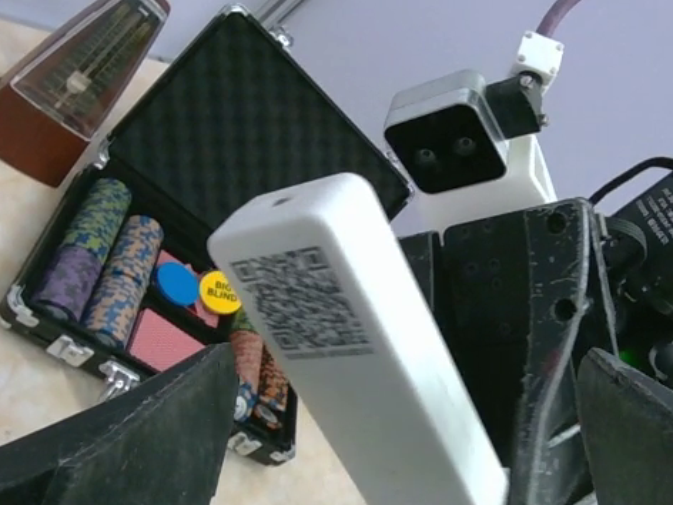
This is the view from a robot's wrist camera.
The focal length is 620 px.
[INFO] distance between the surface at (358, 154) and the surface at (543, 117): 48.7 cm
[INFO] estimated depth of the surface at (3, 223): 56.7 cm
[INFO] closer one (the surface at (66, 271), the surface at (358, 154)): The surface at (66, 271)
